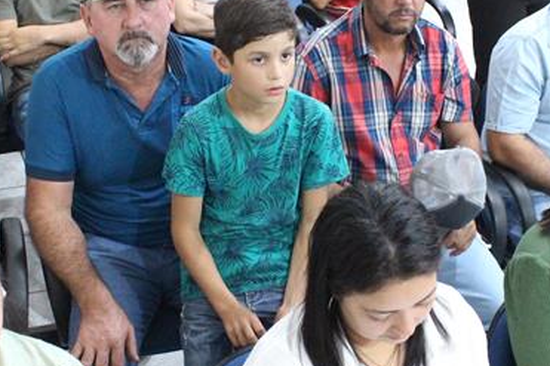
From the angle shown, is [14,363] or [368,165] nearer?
[14,363]

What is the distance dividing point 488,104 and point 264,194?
906 millimetres

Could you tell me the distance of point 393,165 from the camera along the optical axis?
2.58 meters

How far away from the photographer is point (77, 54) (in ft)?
7.53

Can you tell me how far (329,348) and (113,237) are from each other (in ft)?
3.40

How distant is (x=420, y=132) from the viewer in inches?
104

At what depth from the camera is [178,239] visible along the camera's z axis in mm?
2149

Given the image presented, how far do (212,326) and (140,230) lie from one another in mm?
356

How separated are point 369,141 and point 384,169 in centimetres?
9

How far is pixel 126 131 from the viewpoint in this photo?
7.51 ft

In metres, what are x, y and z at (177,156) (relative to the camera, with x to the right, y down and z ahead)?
(-0.21, -0.06, 2.10)

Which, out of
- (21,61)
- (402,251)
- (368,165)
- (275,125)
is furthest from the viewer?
(21,61)

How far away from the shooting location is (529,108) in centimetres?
269

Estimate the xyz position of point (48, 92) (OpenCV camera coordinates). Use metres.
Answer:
(-0.52, -0.21, 2.25)

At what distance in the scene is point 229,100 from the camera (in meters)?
2.13

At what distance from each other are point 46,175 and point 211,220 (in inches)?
15.8

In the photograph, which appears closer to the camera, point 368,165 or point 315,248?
point 315,248

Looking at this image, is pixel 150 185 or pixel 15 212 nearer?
pixel 150 185

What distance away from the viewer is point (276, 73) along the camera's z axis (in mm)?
2044

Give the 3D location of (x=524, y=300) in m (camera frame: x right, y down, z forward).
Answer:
(0.45, 0.21, 1.72)

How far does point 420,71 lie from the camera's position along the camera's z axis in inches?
103

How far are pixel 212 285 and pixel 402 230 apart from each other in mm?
774

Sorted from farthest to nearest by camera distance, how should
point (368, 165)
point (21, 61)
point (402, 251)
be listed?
point (21, 61) → point (368, 165) → point (402, 251)
